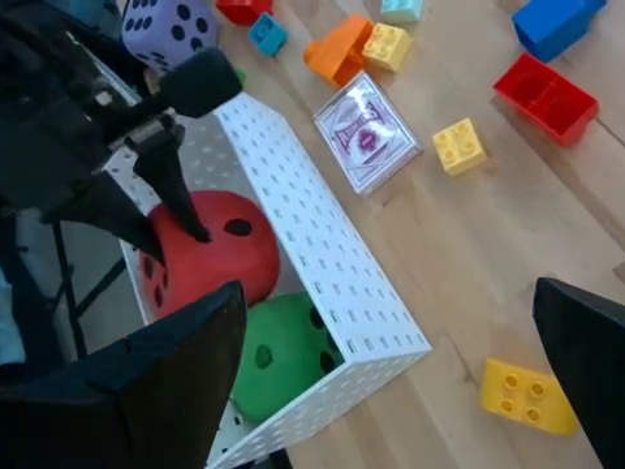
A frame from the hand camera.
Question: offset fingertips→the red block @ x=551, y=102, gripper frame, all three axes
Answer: 11.6 cm right, 3.8 cm up and 19.8 cm forward to get there.

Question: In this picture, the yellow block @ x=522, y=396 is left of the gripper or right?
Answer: I'd say right.

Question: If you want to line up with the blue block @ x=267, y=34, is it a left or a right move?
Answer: Left, I think.

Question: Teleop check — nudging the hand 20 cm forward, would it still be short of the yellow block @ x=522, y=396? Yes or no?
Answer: No.

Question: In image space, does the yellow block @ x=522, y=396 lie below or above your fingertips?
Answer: The yellow block @ x=522, y=396 appears below the fingertips in the shot.

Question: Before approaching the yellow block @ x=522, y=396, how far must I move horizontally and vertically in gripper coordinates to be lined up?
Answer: The in-plane displacement from the gripper axis to the yellow block @ x=522, y=396 amounts to 9.4 cm right and 13.9 cm down.

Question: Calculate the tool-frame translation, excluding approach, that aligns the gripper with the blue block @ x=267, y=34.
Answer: The sideways and vertical offset from the gripper's axis to the blue block @ x=267, y=34 is 11.1 cm left and 9.5 cm up.

